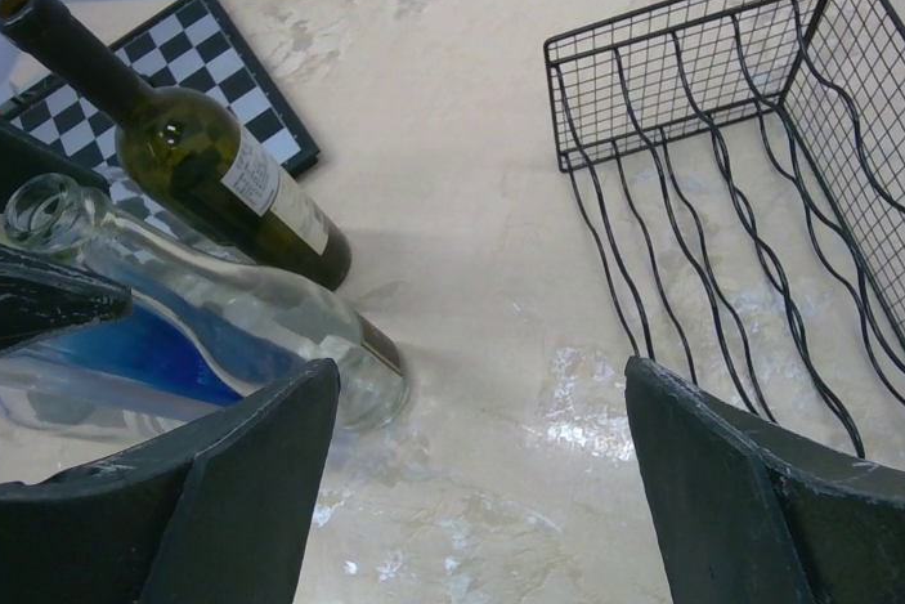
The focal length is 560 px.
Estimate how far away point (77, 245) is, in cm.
19.3
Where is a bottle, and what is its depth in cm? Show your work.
Location: (197, 162)
Edges: (131, 177), (206, 96)
Apparent size = √((206 − 131)² + (177 − 96)²) = 110 px
Real size ≈ 6.6 cm
Depth = focal length × real size / apparent size = 560 × 6.6 / 110 = 33.6 cm
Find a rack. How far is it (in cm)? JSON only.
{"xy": [784, 68], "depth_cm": 49.1}
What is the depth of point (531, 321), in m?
0.458
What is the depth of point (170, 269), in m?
0.226
